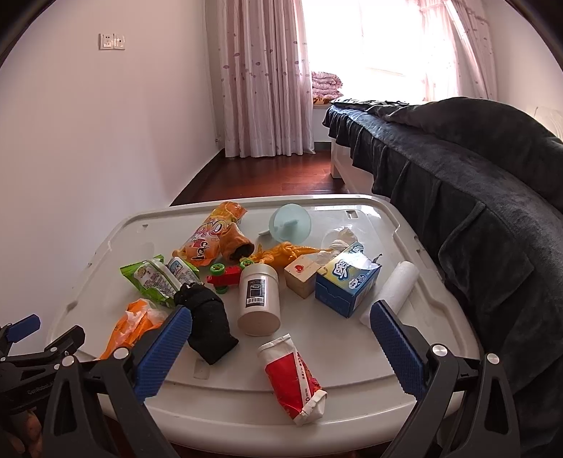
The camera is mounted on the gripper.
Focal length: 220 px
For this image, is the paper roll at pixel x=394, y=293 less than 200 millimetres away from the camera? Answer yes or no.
no

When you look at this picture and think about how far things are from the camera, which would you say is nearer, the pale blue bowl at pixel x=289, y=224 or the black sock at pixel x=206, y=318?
the black sock

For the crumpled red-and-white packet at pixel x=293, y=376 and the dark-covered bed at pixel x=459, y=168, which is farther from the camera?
the dark-covered bed

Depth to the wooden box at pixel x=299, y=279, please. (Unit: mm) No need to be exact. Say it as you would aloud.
two hundred fifty-nine millimetres

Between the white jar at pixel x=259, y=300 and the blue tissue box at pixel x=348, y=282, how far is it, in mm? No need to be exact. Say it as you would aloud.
ninety-six millimetres

